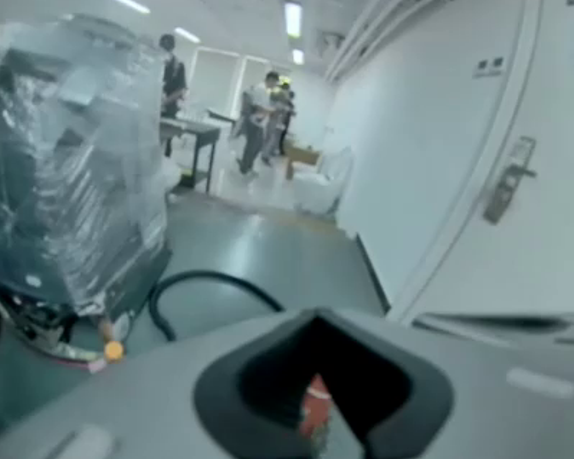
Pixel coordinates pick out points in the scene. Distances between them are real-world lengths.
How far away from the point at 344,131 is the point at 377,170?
191.5 centimetres

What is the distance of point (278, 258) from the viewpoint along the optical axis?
148.6 cm

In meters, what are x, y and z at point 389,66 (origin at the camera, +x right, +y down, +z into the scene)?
(1.117, -1.818, 1.852)

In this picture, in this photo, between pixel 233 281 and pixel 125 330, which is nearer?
pixel 125 330

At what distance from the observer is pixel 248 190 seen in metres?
2.859

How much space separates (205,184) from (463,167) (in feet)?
7.607

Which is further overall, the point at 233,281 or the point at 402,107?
the point at 402,107

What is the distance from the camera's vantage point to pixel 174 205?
5.485 ft

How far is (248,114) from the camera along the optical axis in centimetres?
286.7

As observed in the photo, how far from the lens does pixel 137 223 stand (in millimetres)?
735

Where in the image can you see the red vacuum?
(315, 403)

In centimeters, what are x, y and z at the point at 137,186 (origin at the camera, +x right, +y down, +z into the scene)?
(-52.6, -13.8, 68.2)

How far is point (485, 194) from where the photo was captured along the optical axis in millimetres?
632

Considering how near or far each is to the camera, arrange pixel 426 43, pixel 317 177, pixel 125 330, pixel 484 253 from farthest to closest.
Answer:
pixel 317 177
pixel 426 43
pixel 125 330
pixel 484 253

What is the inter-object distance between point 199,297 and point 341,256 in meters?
1.092

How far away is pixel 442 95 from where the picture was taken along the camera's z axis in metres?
0.960

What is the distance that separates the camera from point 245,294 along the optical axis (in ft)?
3.782

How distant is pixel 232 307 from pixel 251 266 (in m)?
0.325
